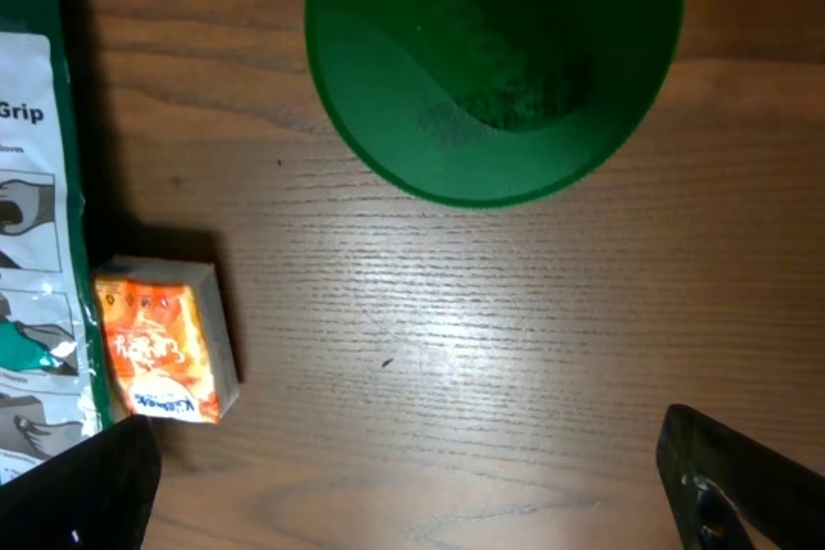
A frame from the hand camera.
How far in front of the end effector tip, along its axis, is the green packet near [11, 384] in meters? Answer: 0.10m in the pointing direction.
Is the green lid near [486, 93] sitting left or right of the fingertips? Answer: Easy: right.
How far back from the lens is the green lid near [486, 93] in meters? Answer: The green lid near [486, 93] sits about 0.09m away.
Give the horizontal offset in the image from the fingertips to the green packet near [11, 384]. Report lengths in meters. Answer: For the green packet near [11, 384]: 0.17m left.
What vertical correction in the tool frame aligns the tool tip with the green lid near [486, 93] in meters? Answer: A correction of 0.06m up.
